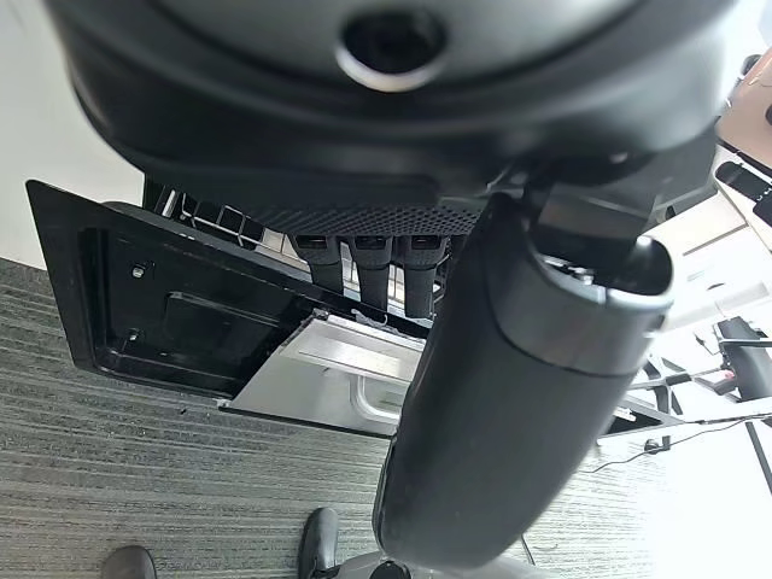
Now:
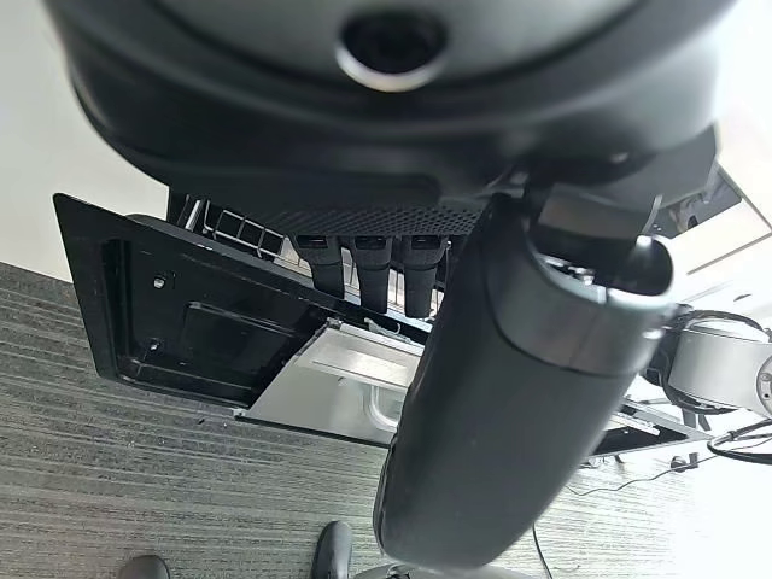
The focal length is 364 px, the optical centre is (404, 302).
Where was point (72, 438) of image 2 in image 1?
[49, 430]
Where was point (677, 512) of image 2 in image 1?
[649, 492]
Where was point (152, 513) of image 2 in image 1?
[135, 504]
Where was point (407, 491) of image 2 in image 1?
on the gripper
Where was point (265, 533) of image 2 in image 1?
[251, 521]
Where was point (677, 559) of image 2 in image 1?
[649, 536]
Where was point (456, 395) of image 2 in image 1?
on the gripper
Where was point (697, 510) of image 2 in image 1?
[669, 490]
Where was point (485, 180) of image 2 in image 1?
on the gripper
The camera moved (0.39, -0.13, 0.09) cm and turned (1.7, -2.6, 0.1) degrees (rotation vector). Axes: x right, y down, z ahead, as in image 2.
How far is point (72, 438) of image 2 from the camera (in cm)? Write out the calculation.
Match in image 1: (49, 430)
Lens distortion: small
Corrected for the turn = (49, 430) rotated by (-1.7, 2.6, -0.1) degrees = (77, 437)
Shift in x = 77 - 72 = 5 px, too small to triangulate
Estimated depth ≈ 57.1 cm
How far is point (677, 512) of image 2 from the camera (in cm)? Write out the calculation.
Match in image 1: (649, 492)
Lens distortion: small
Corrected for the turn = (649, 492) rotated by (-1.7, 2.6, -0.1) degrees = (679, 512)
Shift in x = 679 - 677 = 2 px, too small to triangulate
Estimated depth ≈ 132.7 cm
